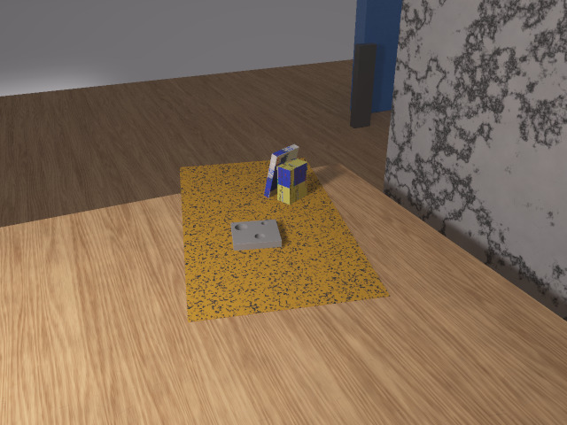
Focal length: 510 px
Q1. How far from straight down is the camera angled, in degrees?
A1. 62 deg

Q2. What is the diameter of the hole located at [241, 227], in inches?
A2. 1 inch

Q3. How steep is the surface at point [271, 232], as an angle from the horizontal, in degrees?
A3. 0 deg

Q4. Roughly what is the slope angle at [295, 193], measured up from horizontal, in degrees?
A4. 90 deg

